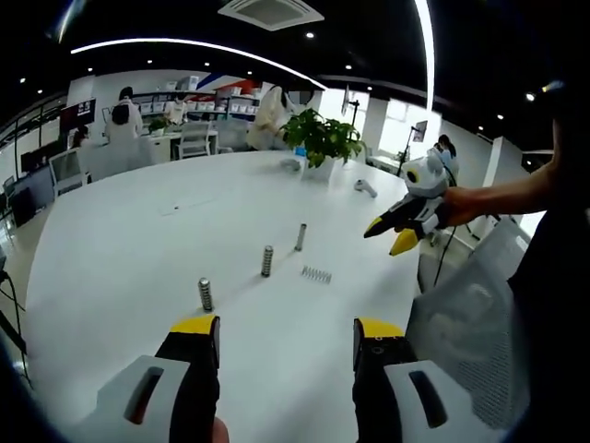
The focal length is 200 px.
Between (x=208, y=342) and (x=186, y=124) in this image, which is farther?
(x=186, y=124)

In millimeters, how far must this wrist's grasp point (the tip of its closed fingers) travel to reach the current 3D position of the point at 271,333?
140

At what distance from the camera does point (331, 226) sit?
1.688 ft

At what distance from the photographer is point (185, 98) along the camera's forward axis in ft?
12.892

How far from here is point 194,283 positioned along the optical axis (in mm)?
275

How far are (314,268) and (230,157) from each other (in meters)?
0.998

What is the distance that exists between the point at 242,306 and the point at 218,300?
0.126ft

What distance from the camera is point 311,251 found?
0.404 metres

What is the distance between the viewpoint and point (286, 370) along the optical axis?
18.6 centimetres

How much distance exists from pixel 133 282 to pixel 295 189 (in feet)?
2.016

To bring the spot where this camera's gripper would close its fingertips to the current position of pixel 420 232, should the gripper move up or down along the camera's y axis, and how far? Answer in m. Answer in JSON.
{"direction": "up", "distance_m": 0.056}

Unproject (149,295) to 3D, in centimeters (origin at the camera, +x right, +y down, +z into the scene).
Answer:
(-21.4, 10.0, 23.0)

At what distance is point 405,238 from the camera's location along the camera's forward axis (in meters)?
0.247

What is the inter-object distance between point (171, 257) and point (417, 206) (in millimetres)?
456

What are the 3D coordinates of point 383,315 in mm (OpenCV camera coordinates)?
(157, 141, 275)

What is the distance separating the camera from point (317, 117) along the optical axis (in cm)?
79.5

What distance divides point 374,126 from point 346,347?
235.67 inches

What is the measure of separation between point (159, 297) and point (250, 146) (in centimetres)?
166.6

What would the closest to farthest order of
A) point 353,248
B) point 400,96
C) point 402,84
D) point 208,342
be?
point 208,342, point 353,248, point 402,84, point 400,96

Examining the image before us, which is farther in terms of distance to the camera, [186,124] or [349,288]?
[186,124]

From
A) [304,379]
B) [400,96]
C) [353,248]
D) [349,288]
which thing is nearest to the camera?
[304,379]

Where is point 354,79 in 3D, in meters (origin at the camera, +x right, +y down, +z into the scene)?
(1.750, -4.059, 3.895)

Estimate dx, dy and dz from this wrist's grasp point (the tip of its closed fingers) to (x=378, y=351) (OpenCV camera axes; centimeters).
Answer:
(3.6, -0.4, -4.7)

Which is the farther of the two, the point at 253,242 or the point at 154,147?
the point at 154,147

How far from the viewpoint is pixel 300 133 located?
79.5 cm

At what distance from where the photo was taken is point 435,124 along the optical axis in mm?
3475

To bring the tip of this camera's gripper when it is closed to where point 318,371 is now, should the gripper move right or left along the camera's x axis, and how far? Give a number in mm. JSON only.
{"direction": "right", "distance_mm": 31}
